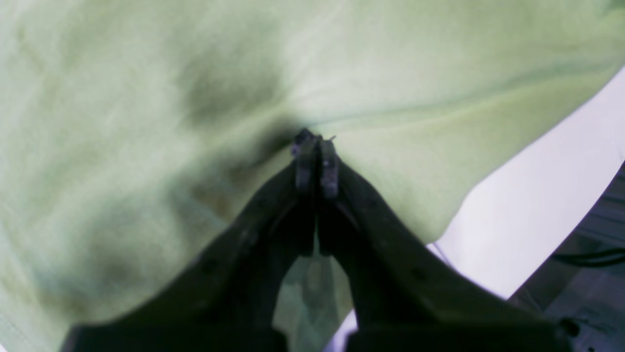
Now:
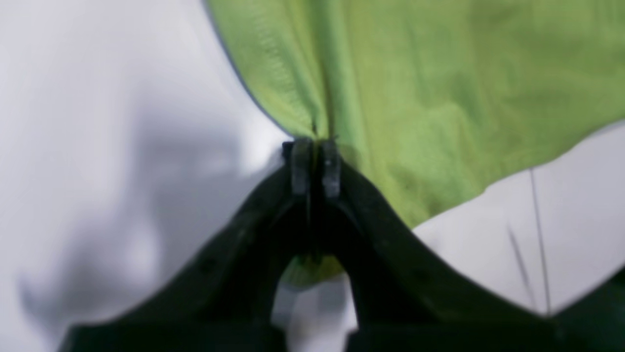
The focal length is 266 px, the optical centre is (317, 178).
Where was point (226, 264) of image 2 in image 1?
on the gripper
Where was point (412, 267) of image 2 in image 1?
on the gripper
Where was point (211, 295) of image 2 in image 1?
on the gripper
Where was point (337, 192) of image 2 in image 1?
on the gripper
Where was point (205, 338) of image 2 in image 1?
on the gripper
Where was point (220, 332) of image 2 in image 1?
on the gripper
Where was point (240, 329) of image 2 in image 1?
on the gripper
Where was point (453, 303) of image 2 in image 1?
on the gripper
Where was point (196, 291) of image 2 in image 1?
on the gripper
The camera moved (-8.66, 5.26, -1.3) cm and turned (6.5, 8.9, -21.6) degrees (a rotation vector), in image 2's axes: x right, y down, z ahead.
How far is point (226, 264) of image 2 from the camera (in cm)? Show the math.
Match in image 1: it moves with the camera, so can't triangulate
Estimated depth ≈ 6.1 cm
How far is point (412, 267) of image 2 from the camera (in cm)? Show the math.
Match in image 1: it moves with the camera, so can't triangulate
Estimated depth ≈ 5.8 cm
